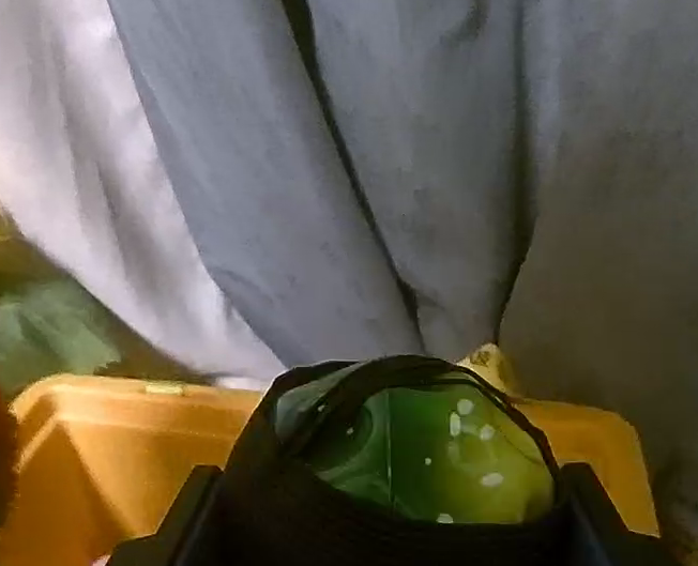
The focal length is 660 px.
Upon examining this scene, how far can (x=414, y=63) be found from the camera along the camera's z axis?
10.13 inches

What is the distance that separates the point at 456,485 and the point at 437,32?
209mm

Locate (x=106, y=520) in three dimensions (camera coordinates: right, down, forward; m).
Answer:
(-0.139, 0.133, 0.339)

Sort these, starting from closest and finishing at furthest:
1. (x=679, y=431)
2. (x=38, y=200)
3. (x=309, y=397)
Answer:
(x=309, y=397), (x=679, y=431), (x=38, y=200)

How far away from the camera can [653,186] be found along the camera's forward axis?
21.7 cm

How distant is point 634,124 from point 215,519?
0.604 ft

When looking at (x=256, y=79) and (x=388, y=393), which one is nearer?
(x=388, y=393)

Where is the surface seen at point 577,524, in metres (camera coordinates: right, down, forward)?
(0.035, 0.037, 0.092)

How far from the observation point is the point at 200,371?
415mm

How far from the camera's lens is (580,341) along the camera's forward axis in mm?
270

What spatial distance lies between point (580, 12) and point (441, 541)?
0.588 ft

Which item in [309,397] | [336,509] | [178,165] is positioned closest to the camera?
[336,509]

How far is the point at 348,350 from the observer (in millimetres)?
335

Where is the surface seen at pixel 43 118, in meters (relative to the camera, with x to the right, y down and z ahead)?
(-0.171, -0.092, 0.334)

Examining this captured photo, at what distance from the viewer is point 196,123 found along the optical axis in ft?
0.930

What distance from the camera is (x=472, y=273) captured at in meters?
0.310

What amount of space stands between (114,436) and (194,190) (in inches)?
6.33

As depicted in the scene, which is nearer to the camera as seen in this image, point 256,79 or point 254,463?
point 254,463

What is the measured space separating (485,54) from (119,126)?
0.757 feet

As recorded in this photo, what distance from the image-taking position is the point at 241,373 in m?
0.435

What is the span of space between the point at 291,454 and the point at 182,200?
1.109 ft

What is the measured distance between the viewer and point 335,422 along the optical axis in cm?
10.0
